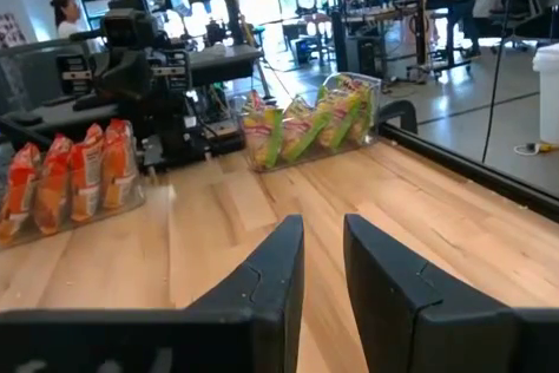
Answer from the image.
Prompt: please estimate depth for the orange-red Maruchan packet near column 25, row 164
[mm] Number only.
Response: 540

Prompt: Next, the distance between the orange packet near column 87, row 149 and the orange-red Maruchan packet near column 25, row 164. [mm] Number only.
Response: 86

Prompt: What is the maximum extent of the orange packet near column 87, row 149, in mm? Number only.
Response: 145

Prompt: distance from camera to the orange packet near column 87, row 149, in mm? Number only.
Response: 556

